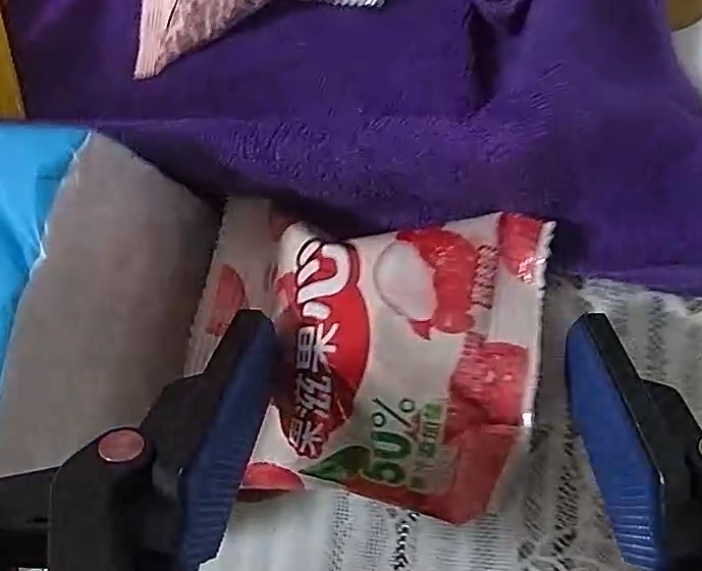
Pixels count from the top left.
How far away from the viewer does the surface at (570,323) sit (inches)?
5.0
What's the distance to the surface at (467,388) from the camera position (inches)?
4.5
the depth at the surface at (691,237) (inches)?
4.5
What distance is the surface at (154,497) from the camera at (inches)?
3.1
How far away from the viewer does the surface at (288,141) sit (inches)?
4.8
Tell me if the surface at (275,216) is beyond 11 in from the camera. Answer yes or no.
No.
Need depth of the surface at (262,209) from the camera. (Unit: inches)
5.6
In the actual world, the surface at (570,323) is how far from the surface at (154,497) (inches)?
3.5
